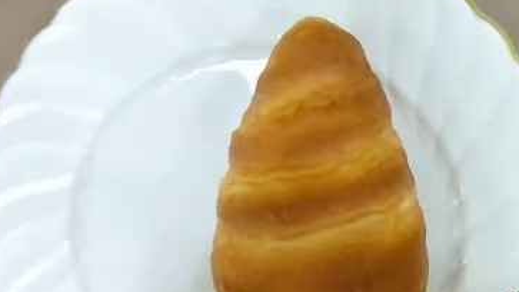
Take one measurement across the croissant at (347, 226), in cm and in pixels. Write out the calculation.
Real size ~ 6.4 cm
Endpoints: (217, 213), (424, 234)
Apparent size = sqrt((424 - 217)**2 + (234 - 213)**2) = 208 px
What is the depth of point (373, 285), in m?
0.144
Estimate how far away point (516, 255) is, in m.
0.184
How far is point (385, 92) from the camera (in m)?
0.170
